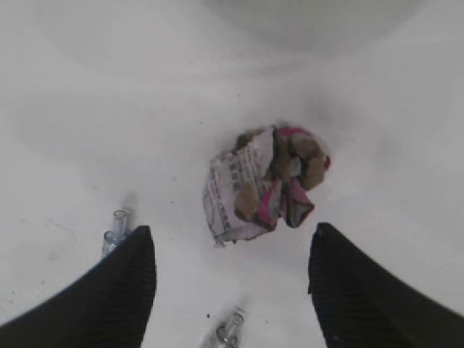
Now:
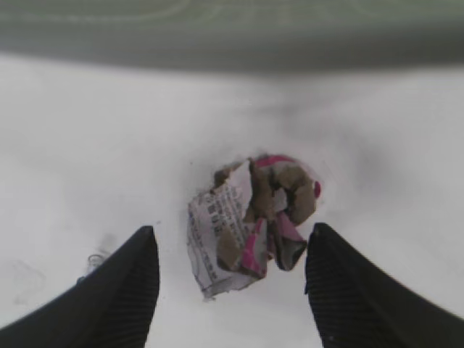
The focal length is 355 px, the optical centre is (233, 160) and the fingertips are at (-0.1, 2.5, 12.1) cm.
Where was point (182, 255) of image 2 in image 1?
[197, 207]
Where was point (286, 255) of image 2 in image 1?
[295, 214]
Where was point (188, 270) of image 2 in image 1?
[202, 219]
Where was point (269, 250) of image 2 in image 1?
[280, 208]
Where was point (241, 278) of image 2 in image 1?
[252, 229]
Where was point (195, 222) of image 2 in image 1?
[215, 177]
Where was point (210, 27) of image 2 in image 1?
out of view
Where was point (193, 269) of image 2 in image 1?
[207, 218]
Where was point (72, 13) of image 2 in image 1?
out of view
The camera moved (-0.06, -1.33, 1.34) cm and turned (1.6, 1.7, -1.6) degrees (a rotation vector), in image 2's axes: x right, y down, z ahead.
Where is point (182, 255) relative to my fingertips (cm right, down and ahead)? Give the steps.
Match in image 1: (197, 207)
Lens distortion: small
Corrected for the turn = (197, 207) rotated by (-1.6, -1.7, 1.6) degrees = (185, 216)
Shift in y = 216 - 255 = -39 px
Pixels from centre = 216 - 160 = 56 px
Depth = (focal length * move down - pixels from centre * move ahead) / shift = (355 * (-1.33) - 56 * 1.34) / (-39) = (-472.15 - 75.04) / (-39) = -547.19 / (-39) = 14.0 cm
Right of the camera = (x - centre x) * depth / focal length = (182 - 233) * 14.0 / 355 = -2.0 cm
Down from the camera = (y - centre y) * depth / focal length = (255 - 160) * 14.0 / 355 = 3.7 cm
From the fingertips = (right, down, depth) - fingertips = (-2.0, 3.7, 14.0) - (-0.1, 2.5, 12.1) = (-1.9, 1.2, 1.9) cm
Would closing now pinch that exact spot? no
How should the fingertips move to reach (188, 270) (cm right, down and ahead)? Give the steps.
Match in image 1: (202, 219)
Lens distortion: small
Corrected for the turn = (202, 219) rotated by (-1.6, -1.7, 1.6) degrees = (189, 228)
Shift in y = 228 - 270 = -42 px
Pixels from centre = 228 - 160 = 68 px
Depth = (focal length * move down - pixels from centre * move ahead) / shift = (355 * (-1.33) - 68 * 1.34) / (-42) = (-472.15 - 91.12) / (-42) = -563.27 / (-42) = 13.4 cm
Right of the camera = (x - centre x) * depth / focal length = (188 - 233) * 13.4 / 355 = -1.7 cm
Down from the camera = (y - centre y) * depth / focal length = (270 - 160) * 13.4 / 355 = 4.2 cm
From the fingertips = (right, down, depth) - fingertips = (-1.7, 4.2, 13.4) - (-0.1, 2.5, 12.1) = (-1.6, 1.7, 1.3) cm
Would closing now pinch that exact spot? no
